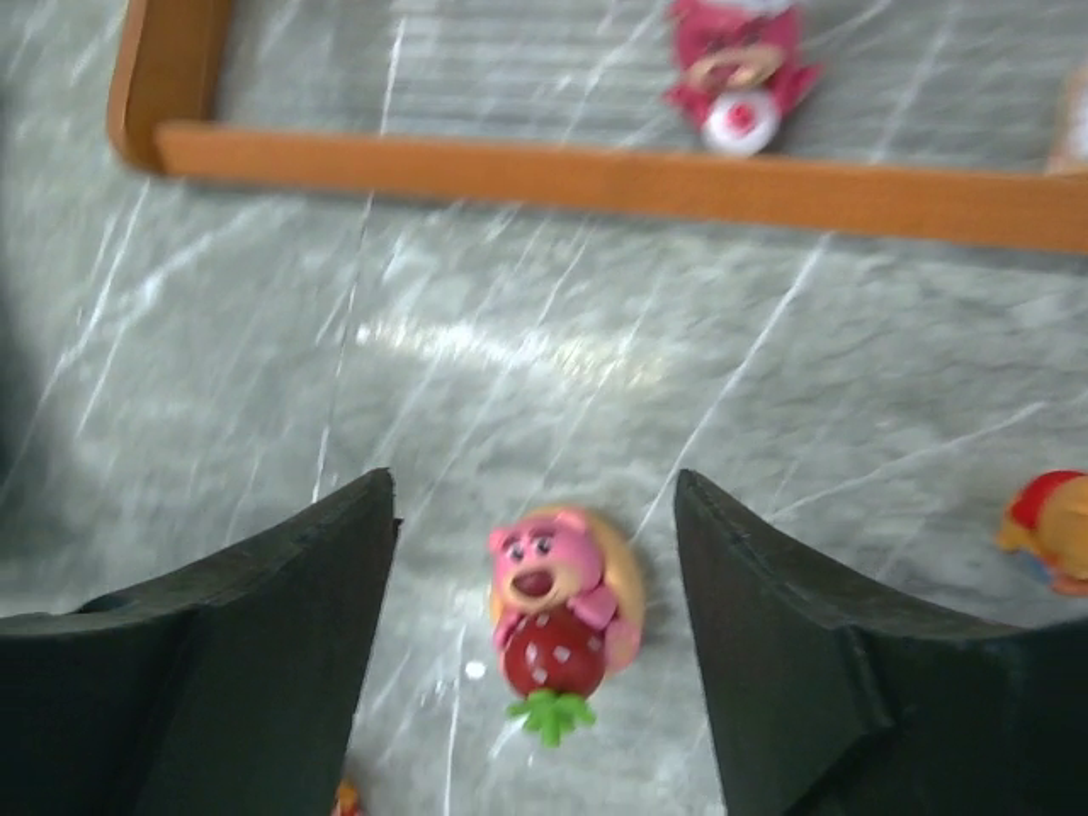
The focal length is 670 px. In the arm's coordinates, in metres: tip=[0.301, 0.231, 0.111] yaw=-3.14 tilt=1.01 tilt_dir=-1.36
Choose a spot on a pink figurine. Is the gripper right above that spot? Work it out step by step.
Pink figurine: at (561, 556)
Spot straight below the gripper: (631, 481)
Error right in the picture ≈ -0.015 m
Error up in the picture ≈ -0.023 m
Picture right, in the arm's axes = (cos(yaw), sin(yaw)) = (cos(-3.14), sin(-3.14)) = (-1.000, -0.002)
Picture up, in the arm's axes = (-sin(yaw), cos(yaw)) = (0.002, -1.000)
Move = error right × picture right + error up × picture up = -0.015 × (-1.000, -0.002) + (-0.023) × (0.002, -1.000) = (0.015, 0.023) m
New position = tip + move = (0.301, 0.231) + (0.015, 0.023) = (0.316, 0.254) m
Length of the move = √(0.015² + 0.023²) = 0.027 m
Lined up (within 0.02 m)? 0.027 ≥ 0.02, so no
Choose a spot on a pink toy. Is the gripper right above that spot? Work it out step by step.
Pink toy: at (745, 77)
Spot straight below the gripper: (631, 481)
Error right in the picture ≈ 0.046 m
Error up in the picture ≈ 0.119 m
Picture right, in the arm's axes = (cos(yaw), sin(yaw)) = (cos(-3.14), sin(-3.14)) = (-1.000, -0.002)
Picture up, in the arm's axes = (-sin(yaw), cos(yaw)) = (0.002, -1.000)
Move = error right × picture right + error up × picture up = 0.046 × (-1.000, -0.002) + 0.119 × (0.002, -1.000) = (-0.046, -0.119) m
New position = tip + move = (0.301, 0.231) + (-0.046, -0.119) = (0.255, 0.112) m
Length of the move = √((-0.046)² + (-0.119)²) = 0.128 m
Lined up (within 0.02 m)? 0.128 ≥ 0.02, so no
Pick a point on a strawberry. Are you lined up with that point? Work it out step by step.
Strawberry: at (553, 655)
Spot straight below the gripper: (631, 481)
Error right in the picture ≈ -0.012 m
Error up in the picture ≈ -0.050 m
Picture right, in the arm's axes = (cos(yaw), sin(yaw)) = (cos(-3.14), sin(-3.14)) = (-1.000, -0.002)
Picture up, in the arm's axes = (-sin(yaw), cos(yaw)) = (0.002, -1.000)
Move = error right × picture right + error up × picture up = -0.012 × (-1.000, -0.002) + (-0.050) × (0.002, -1.000) = (0.012, 0.050) m
New position = tip + move = (0.301, 0.231) + (0.012, 0.050) = (0.313, 0.281) m
Length of the move = √(0.012² + 0.050²) = 0.051 m
Lined up (within 0.02 m)? 0.051 ≥ 0.02, so no
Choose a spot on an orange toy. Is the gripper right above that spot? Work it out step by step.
Orange toy: at (1044, 526)
Spot straight below the gripper: (631, 481)
Error right in the picture ≈ 0.119 m
Error up in the picture ≈ -0.011 m
Picture right, in the arm's axes = (cos(yaw), sin(yaw)) = (cos(-3.14), sin(-3.14)) = (-1.000, -0.002)
Picture up, in the arm's axes = (-sin(yaw), cos(yaw)) = (0.002, -1.000)
Move = error right × picture right + error up × picture up = 0.119 × (-1.000, -0.002) + (-0.011) × (0.002, -1.000) = (-0.119, 0.011) m
New position = tip + move = (0.301, 0.231) + (-0.119, 0.011) = (0.182, 0.242) m
Length of the move = √((-0.119)² + 0.011²) = 0.120 m
Lined up (within 0.02 m)? 0.120 ≥ 0.02, so no
